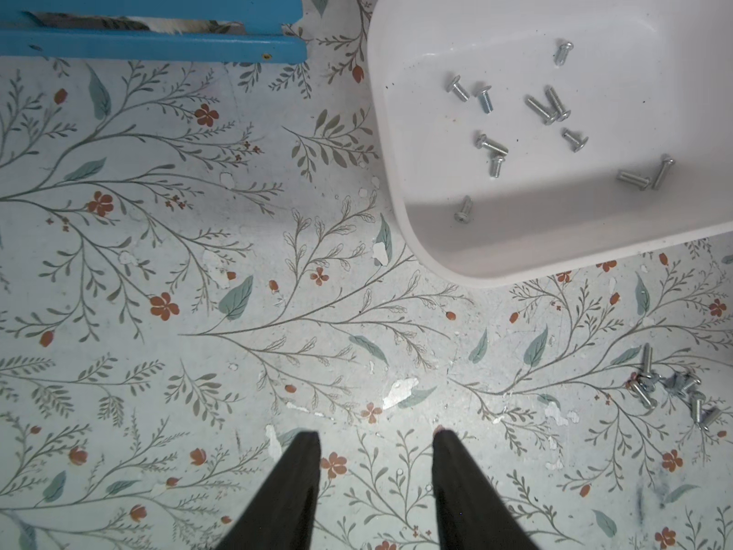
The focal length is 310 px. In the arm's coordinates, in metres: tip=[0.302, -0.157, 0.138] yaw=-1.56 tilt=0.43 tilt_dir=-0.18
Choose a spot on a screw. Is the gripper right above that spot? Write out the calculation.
Screw: pixel (456, 86)
Spot straight below the gripper: (369, 336)
Offset right in the picture ≈ 0.063 m
Offset up in the picture ≈ 0.166 m
Picture right, in the arm's axes = (cos(yaw), sin(yaw)) = (cos(-1.56), sin(-1.56)) = (0.011, -1.000)
Picture up, in the arm's axes = (-sin(yaw), cos(yaw)) = (1.000, 0.011)
Move = offset right × picture right + offset up × picture up = 0.063 × (0.011, -1.000) + 0.166 × (1.000, 0.011) = (0.167, -0.061) m
Goal = tip + move = (0.302, -0.157) + (0.167, -0.061) = (0.469, -0.218) m
Distance to move = √(0.167² + (-0.061)²) = 0.178 m
Lined up (within 0.02 m)? 0.178 ≥ 0.02, so no
